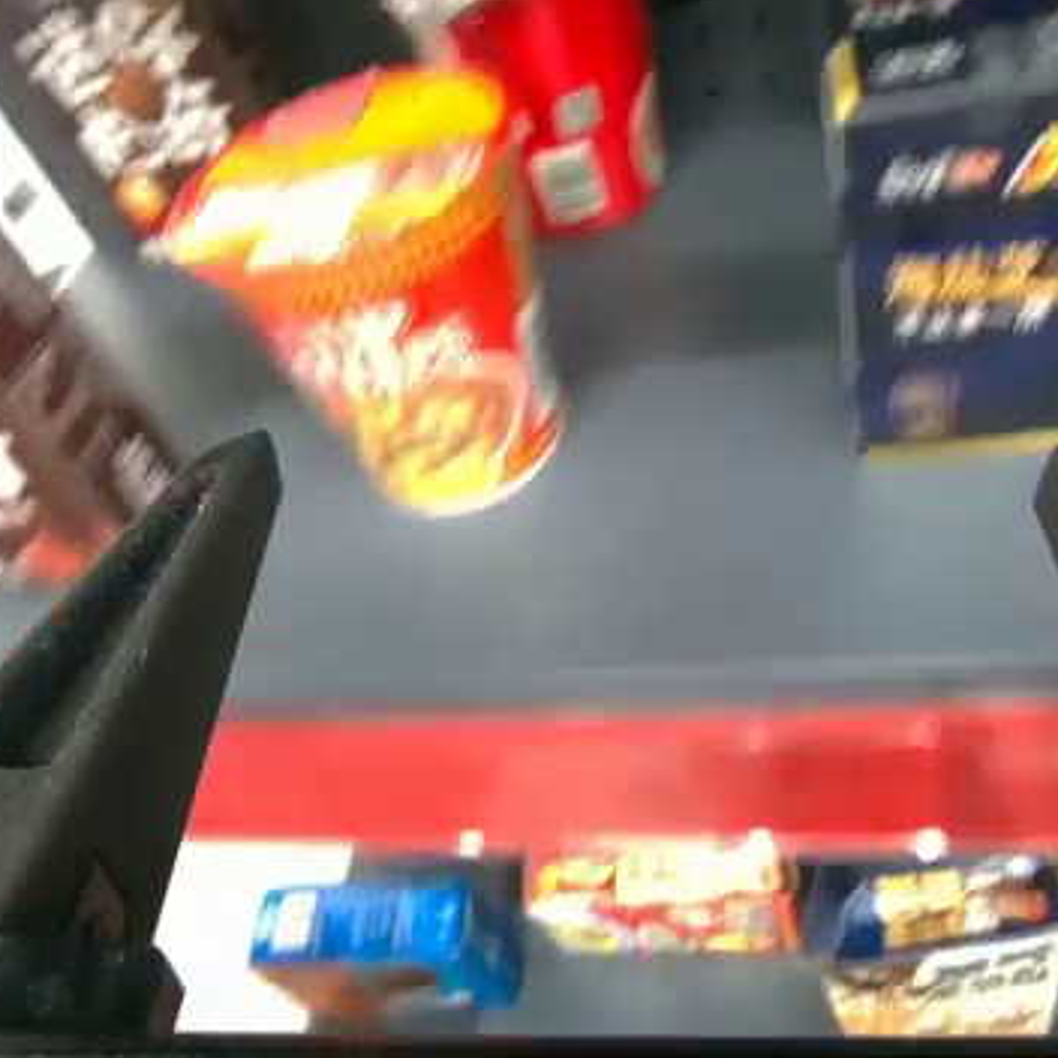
How far is the blue cracker box at (x=377, y=951) from me, looking through this camera? Answer in metres. No need to be exact. Reply in plain English.
Looks like 0.56 m.
What's the end-to-end length of the red noodle cup at (x=350, y=217)? Answer in metres. No need to be exact. Reply in plain English.
I'd guess 0.12 m.
